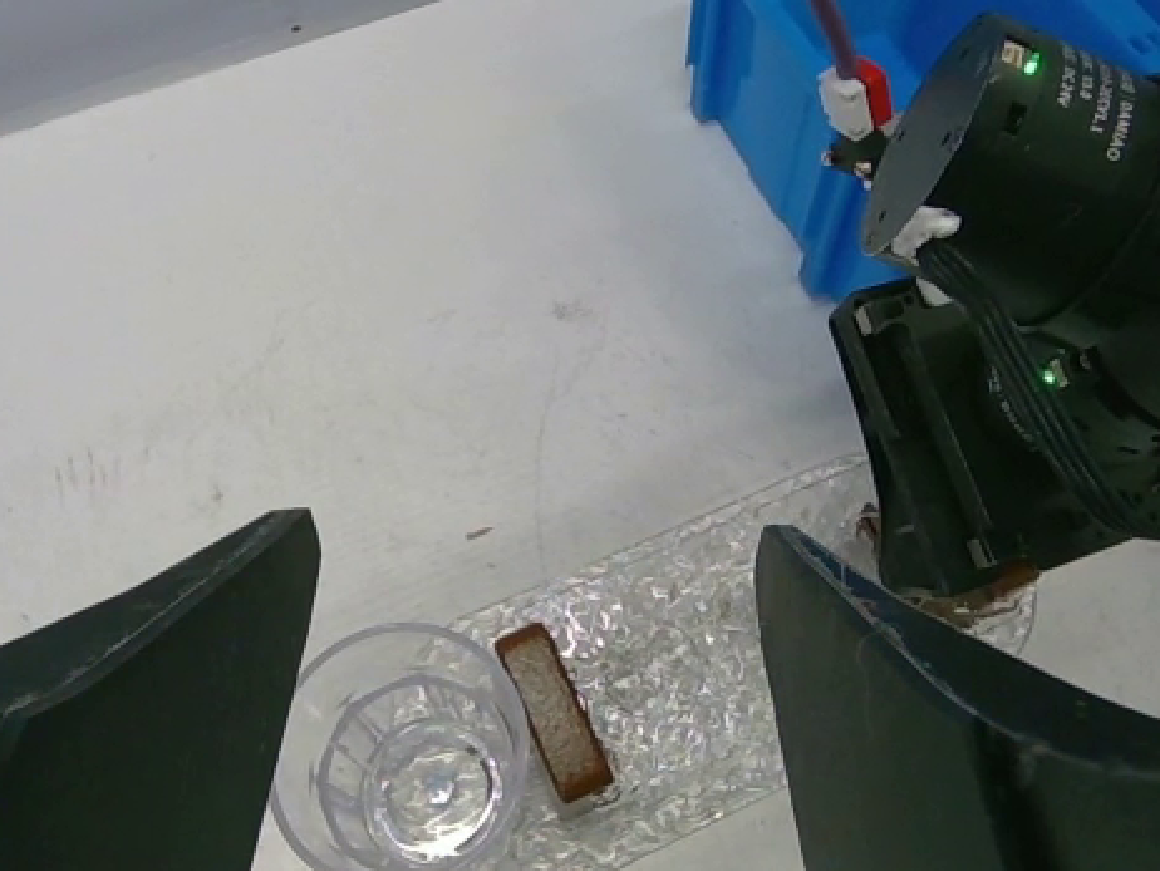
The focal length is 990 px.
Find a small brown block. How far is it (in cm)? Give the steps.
Position in the image: (561, 731)
Opposite edges: (518, 632), (590, 795)
Size in the image = √((590 - 518)² + (795 - 632)²) = 178 px
Actual size ≈ 5.8 cm
Distance from the camera = focal length × actual size / size in the image = 990 × 5.8 / 178 = 32.3 cm
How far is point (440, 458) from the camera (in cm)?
46.4
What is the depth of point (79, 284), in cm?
51.7
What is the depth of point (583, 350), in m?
0.493
